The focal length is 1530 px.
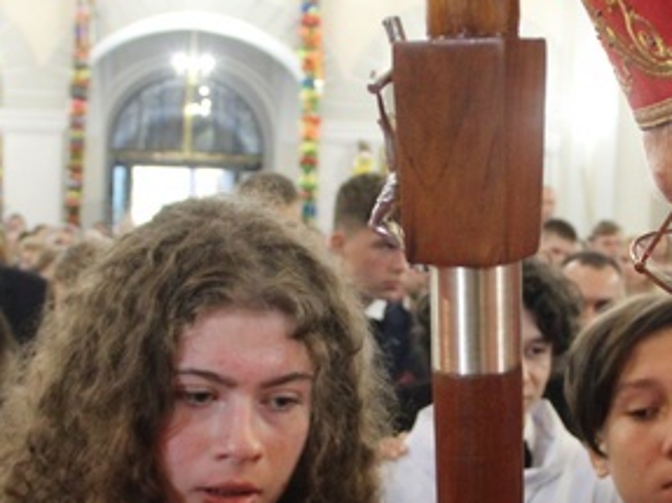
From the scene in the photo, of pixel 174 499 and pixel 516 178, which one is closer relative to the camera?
pixel 516 178

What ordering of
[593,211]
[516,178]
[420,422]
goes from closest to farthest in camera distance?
[516,178] < [420,422] < [593,211]

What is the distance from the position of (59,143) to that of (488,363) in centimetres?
1697

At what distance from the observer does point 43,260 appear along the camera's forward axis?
859 centimetres

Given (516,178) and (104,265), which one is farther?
(104,265)

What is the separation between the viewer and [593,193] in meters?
16.2

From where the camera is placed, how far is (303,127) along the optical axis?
58.0ft

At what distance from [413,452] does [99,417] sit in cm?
145

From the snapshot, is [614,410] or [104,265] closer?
[104,265]

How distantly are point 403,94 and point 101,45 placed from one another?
17077 millimetres

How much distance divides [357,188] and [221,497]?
3432 mm

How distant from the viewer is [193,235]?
7.07 feet

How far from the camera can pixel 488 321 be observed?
109 cm

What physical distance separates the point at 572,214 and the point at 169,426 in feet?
48.9

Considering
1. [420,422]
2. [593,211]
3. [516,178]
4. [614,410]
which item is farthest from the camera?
[593,211]

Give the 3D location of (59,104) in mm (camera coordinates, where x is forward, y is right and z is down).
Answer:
(17715, -3108, -1650)

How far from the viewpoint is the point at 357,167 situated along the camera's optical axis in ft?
57.4

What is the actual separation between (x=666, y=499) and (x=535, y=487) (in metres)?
0.99

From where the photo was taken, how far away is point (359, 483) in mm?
2221

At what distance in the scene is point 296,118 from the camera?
65.1 feet

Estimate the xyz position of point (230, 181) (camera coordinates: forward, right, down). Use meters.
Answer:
(20.89, -1.41, -0.94)

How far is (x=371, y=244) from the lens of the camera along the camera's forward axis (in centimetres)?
511

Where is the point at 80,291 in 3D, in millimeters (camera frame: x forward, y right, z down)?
(2203, -361, 58)
